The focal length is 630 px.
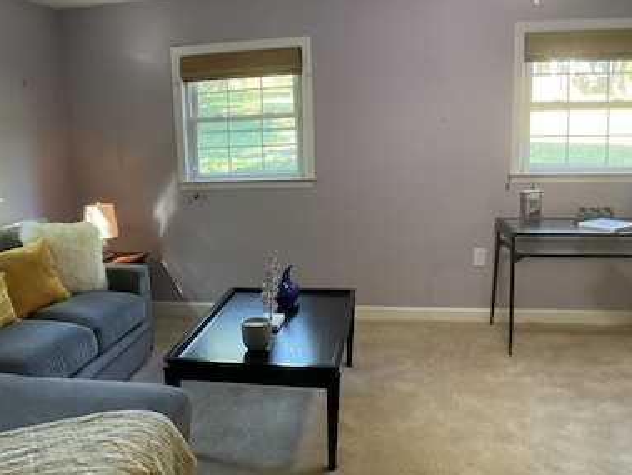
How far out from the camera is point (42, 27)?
14.3 ft

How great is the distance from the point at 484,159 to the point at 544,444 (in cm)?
207

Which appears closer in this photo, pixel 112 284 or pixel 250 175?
pixel 112 284

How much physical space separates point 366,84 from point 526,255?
1.55 m

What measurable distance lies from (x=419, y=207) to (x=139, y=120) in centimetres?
213

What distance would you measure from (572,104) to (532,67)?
0.36 metres

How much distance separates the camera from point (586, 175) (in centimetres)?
435

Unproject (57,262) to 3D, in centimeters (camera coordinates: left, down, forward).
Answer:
(152, 15, 355)

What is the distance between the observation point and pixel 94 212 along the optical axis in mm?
4179

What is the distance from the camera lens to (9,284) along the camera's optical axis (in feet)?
10.4

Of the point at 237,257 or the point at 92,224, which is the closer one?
the point at 92,224

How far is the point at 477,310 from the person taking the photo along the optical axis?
180 inches

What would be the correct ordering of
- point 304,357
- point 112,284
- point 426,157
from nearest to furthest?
point 304,357
point 112,284
point 426,157

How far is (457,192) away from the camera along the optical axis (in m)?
4.44

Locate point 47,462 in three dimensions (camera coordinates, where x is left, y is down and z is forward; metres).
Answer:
(0.81, 0.68, 1.81)

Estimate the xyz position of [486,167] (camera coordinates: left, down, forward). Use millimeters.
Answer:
(-1123, -471, 4396)

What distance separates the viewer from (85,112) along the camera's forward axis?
4.64 metres

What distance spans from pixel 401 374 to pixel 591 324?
5.37 ft

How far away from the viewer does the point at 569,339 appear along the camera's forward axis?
4.24 meters

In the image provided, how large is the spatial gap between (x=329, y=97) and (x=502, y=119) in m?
1.15

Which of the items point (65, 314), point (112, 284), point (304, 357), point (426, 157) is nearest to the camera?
point (304, 357)

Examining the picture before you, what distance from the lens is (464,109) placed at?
4.34m

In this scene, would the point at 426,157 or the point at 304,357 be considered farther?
the point at 426,157
